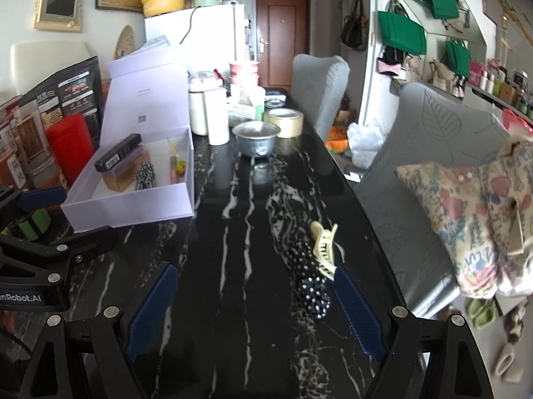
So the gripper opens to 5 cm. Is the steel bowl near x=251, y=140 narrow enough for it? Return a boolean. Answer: false
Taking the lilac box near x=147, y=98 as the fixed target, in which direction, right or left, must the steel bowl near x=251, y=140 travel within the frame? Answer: left
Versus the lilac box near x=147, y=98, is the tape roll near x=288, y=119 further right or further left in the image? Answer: right
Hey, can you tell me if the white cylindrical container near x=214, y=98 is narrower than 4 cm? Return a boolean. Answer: false
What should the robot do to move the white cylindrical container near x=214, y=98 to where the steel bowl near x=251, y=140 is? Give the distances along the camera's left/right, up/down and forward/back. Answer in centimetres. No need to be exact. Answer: 8 to the right, 11 down, 3 back
